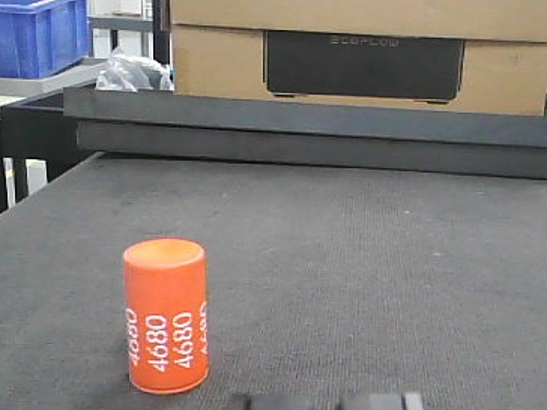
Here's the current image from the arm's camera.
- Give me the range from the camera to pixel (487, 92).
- 94.3cm
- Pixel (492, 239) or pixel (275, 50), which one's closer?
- Pixel (492, 239)
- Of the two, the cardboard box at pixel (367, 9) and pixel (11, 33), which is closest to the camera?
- The cardboard box at pixel (367, 9)
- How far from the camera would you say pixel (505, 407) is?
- 41.6cm
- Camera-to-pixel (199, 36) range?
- 93.0cm
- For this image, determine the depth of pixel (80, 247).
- 66.9cm
